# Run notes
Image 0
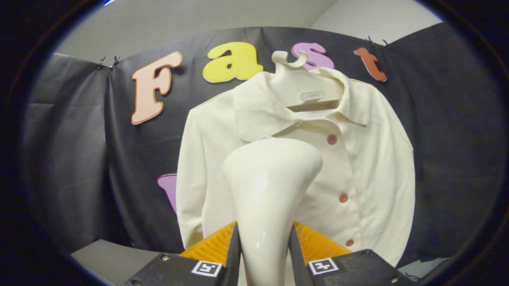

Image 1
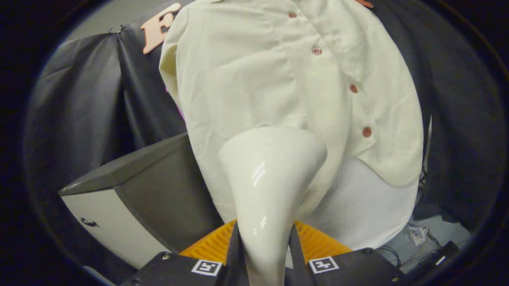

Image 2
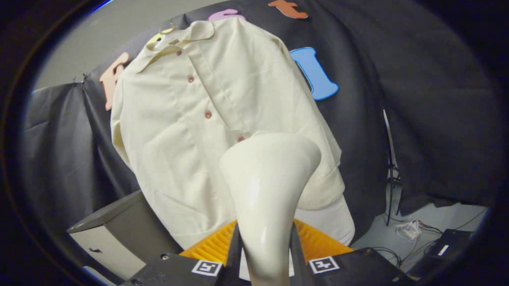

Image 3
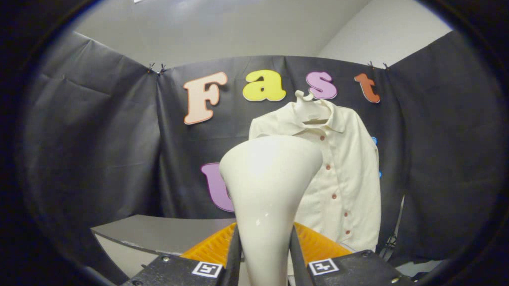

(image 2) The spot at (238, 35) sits 10.4 in from the camera.
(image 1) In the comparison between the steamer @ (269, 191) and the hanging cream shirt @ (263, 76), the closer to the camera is the steamer.
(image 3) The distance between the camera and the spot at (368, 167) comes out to 16.3 in.
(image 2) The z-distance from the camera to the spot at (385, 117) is 27.5 in.
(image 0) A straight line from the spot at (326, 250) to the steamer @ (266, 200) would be 2.4 in long.
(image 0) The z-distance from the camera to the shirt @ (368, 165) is 8.1 in.
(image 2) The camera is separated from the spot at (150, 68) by 10.4 in.
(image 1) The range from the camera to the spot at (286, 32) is 6.7 in.
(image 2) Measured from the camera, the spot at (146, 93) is 10.3 in away.
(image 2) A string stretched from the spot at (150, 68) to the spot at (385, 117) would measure 41.4 in.
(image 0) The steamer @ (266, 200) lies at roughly 4.5 in from the camera.
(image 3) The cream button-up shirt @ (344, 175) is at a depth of 16.3 in.
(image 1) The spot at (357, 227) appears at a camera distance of 7.0 in.
